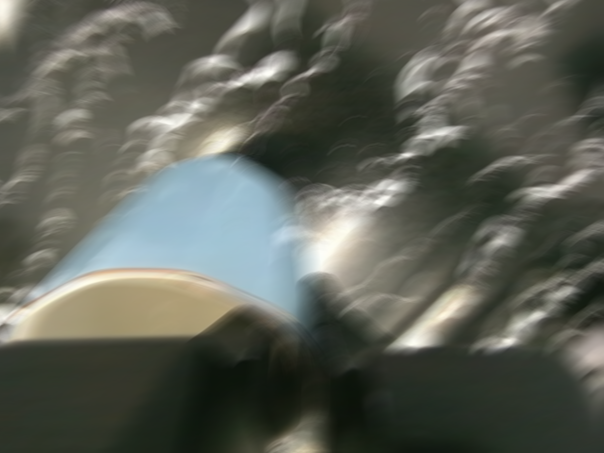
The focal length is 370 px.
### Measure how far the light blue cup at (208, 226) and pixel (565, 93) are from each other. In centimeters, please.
The segment joining the light blue cup at (208, 226) and pixel (565, 93) has a length of 23.6 cm.

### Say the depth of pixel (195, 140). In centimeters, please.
From the viewpoint of this photo, pixel (195, 140) is 23.7 cm away.

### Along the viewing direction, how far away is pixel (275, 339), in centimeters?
The camera depth at pixel (275, 339) is 9.1 cm.

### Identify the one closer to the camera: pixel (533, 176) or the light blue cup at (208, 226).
Between pixel (533, 176) and the light blue cup at (208, 226), the one closer to the camera is the light blue cup at (208, 226).

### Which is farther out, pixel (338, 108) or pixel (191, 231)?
Of pixel (338, 108) and pixel (191, 231), the more distant from the viewpoint is pixel (338, 108).

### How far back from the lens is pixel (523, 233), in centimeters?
Pixel (523, 233) lies at roughly 25.4 cm from the camera.

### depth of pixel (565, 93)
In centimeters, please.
Along the camera's viewing axis, pixel (565, 93) is 22.6 cm out.

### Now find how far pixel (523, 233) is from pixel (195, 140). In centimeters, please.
The real-world distance between pixel (195, 140) and pixel (523, 233) is approximately 23.1 cm.

